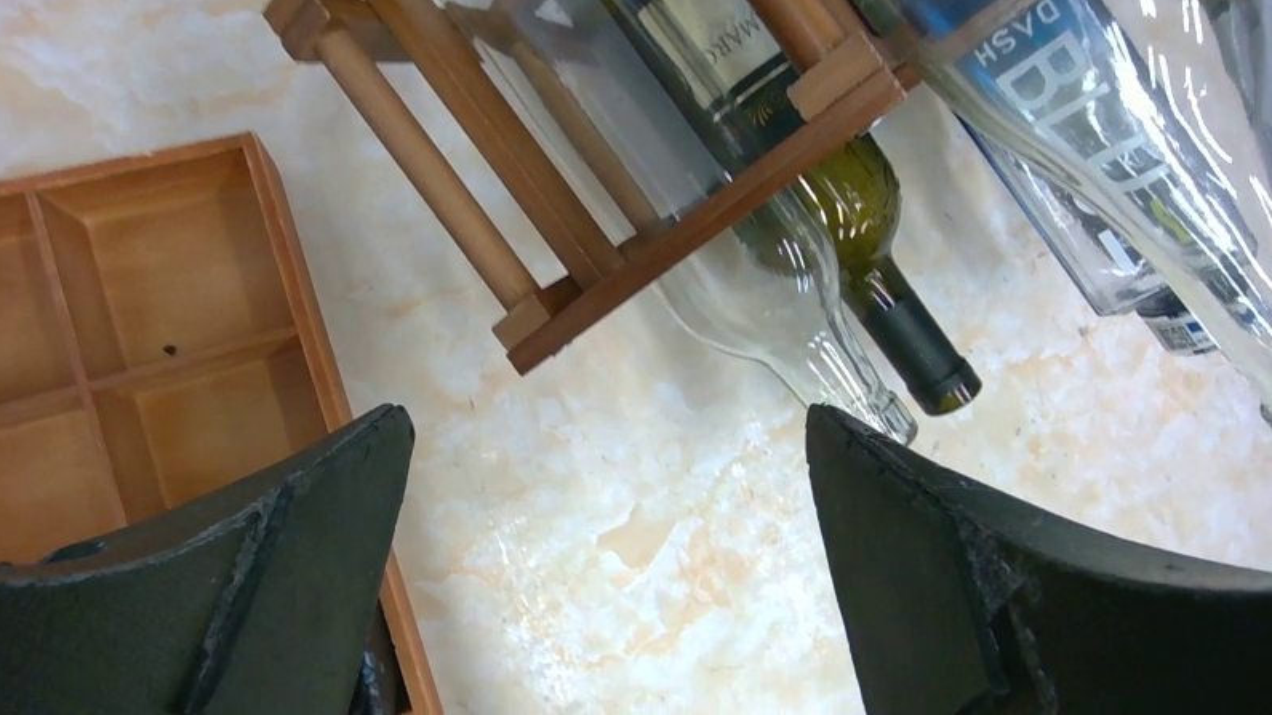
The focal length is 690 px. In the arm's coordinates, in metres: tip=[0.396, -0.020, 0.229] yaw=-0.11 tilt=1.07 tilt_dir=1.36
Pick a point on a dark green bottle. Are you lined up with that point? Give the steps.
Dark green bottle: pixel (690, 23)
Where the gripper would land if lowered straight down: (528, 444)
Gap right in the picture ≈ 0.054 m
Gap up in the picture ≈ 0.168 m
Picture right, in the arm's axes = (cos(yaw), sin(yaw)) = (cos(-0.11), sin(-0.11)) = (0.994, -0.110)
Picture up, in the arm's axes = (-sin(yaw), cos(yaw)) = (0.110, 0.994)
Move = gap right × picture right + gap up × picture up = 0.054 × (0.994, -0.110) + 0.168 × (0.110, 0.994) = (0.072, 0.161) m
Goal = tip + move = (0.396, -0.020) + (0.072, 0.161) = (0.468, 0.141) m
Distance to move = √(0.072² + 0.161²) = 0.176 m
Lined up (within 0.02 m)? 0.176 ≥ 0.02, so no
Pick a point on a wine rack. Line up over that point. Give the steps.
Wine rack: pixel (356, 18)
Where the gripper would land if lowered straight down: (528, 444)
Gap right in the picture ≈ -0.066 m
Gap up in the picture ≈ 0.117 m
Picture right, in the arm's axes = (cos(yaw), sin(yaw)) = (cos(-0.11), sin(-0.11)) = (0.994, -0.110)
Picture up, in the arm's axes = (-sin(yaw), cos(yaw)) = (0.110, 0.994)
Move = gap right × picture right + gap up × picture up = -0.066 × (0.994, -0.110) + 0.117 × (0.110, 0.994) = (-0.053, 0.124) m
Goal = tip + move = (0.396, -0.020) + (-0.053, 0.124) = (0.343, 0.104) m
Distance to move = √((-0.053)² + 0.124²) = 0.135 m
Lined up already (within 0.02 m)? 0.135 ≥ 0.02, so no
